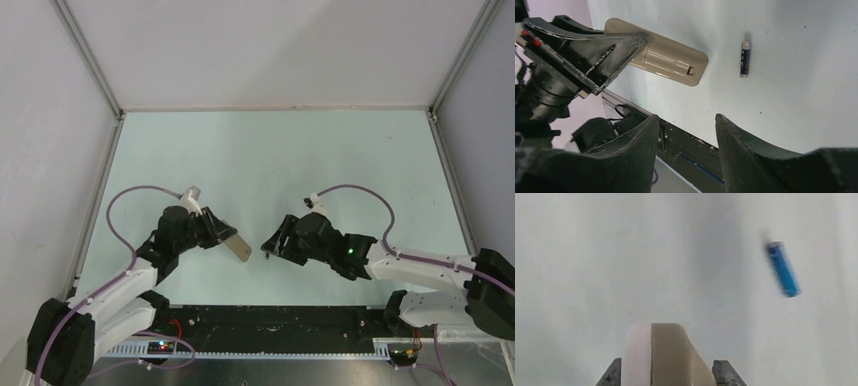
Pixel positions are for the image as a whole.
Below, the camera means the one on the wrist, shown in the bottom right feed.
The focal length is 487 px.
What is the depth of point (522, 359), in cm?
21.3
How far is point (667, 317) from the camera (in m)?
0.28
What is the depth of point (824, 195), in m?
0.41
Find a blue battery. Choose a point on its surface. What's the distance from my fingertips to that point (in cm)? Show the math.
Where the fingertips would meet: at (677, 373), depth ≈ 14.9 cm
Blue battery: at (783, 269), depth ≈ 35.1 cm
Ahead = object depth - fingertip depth = 35.1 - 14.9 = 20.2 cm
Right of the fingertips ≈ 7.4 cm
Down from the fingertips ≈ -4.9 cm
Total distance = sqrt(ahead^2 + right^2 + down^2) = sqrt(20.2^2 + 7.4^2 + (-4.9)^2) = 22.1 cm
